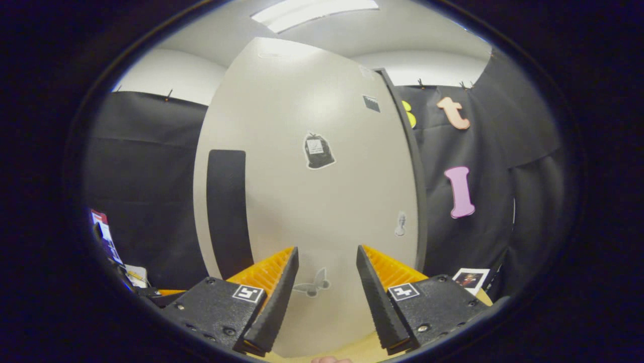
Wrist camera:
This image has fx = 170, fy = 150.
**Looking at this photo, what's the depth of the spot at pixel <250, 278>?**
78 mm.

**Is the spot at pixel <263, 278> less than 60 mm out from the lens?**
no

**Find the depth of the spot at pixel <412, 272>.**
Roughly 79 mm.

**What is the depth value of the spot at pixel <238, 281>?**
Roughly 71 mm.

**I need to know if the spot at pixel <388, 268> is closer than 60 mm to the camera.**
no

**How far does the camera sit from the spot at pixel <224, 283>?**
Somewhere near 60 mm.

